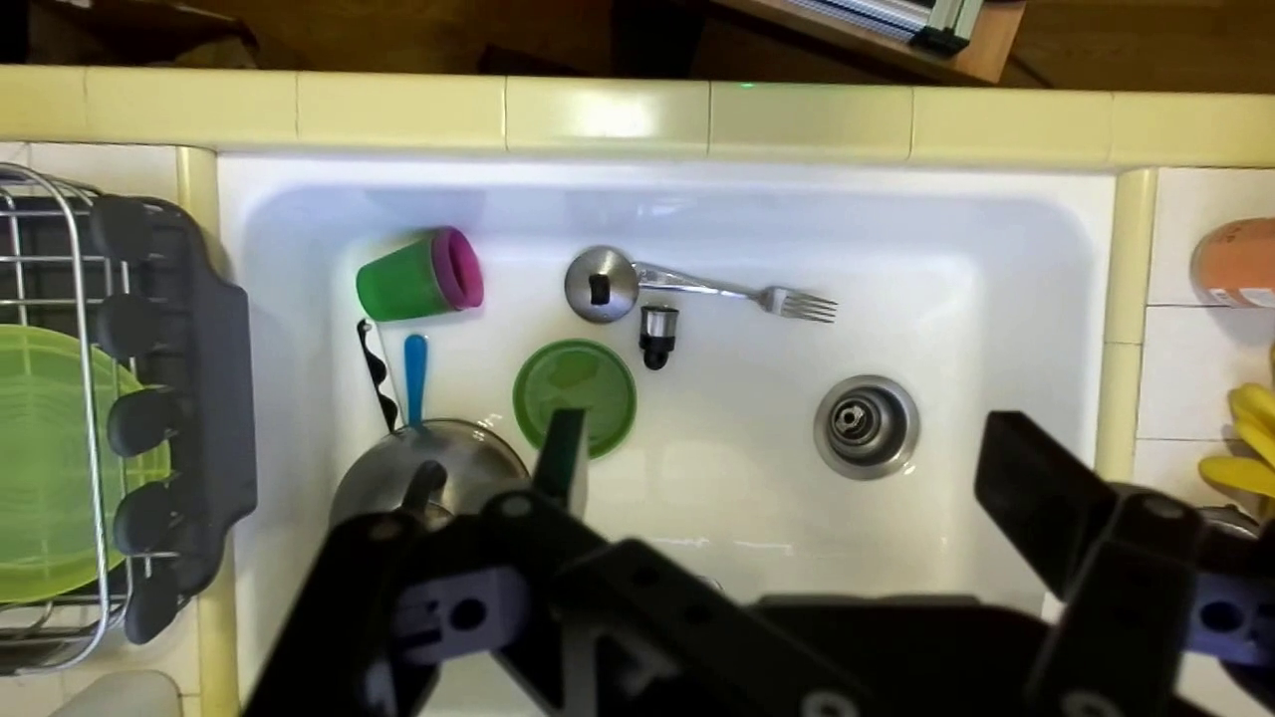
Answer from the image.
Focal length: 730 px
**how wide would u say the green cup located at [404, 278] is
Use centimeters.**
7.1 cm

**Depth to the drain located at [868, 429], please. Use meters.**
0.769 m

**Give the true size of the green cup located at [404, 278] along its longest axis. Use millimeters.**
117 mm

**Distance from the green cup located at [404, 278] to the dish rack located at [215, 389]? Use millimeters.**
196 mm

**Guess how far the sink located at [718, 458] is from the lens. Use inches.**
30.3 in

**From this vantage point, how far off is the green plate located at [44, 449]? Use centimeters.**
51.3 cm

